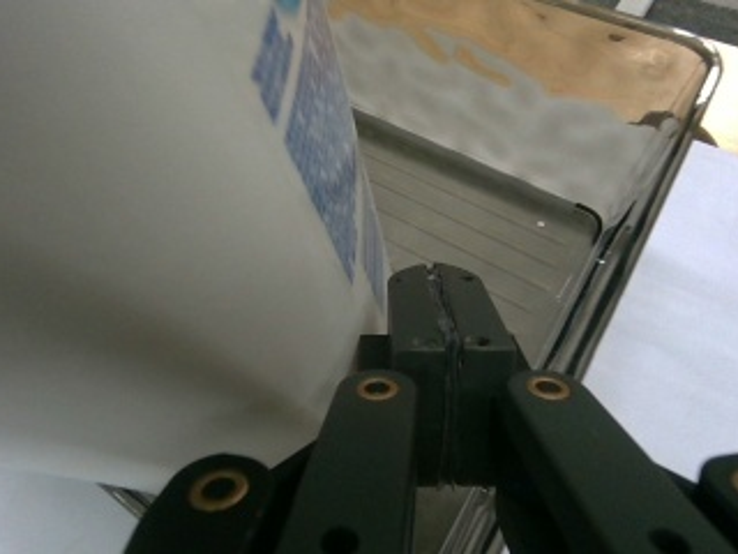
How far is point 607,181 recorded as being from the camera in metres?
0.171

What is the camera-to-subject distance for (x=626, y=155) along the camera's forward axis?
0.158m

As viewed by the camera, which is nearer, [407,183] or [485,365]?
[485,365]

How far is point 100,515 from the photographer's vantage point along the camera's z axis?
155 mm

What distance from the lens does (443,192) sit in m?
0.197

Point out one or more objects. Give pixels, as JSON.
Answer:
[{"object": "white bottle", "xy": [107, 231]}]

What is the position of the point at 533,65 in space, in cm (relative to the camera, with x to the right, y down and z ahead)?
(5.1, -6.6, 15.3)

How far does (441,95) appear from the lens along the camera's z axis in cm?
18.7

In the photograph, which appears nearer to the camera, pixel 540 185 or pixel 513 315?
pixel 513 315

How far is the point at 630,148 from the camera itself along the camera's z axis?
0.511 ft

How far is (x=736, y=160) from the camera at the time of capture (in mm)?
193

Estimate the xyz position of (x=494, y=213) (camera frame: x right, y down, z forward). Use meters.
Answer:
(0.048, -0.024, 0.190)

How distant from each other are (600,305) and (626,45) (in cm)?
8.5

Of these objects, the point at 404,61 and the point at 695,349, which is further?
the point at 404,61

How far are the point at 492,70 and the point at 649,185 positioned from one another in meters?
0.078

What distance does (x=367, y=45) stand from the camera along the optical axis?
0.611ft

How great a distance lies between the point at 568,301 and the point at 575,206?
40 millimetres

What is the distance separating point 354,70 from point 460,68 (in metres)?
0.051
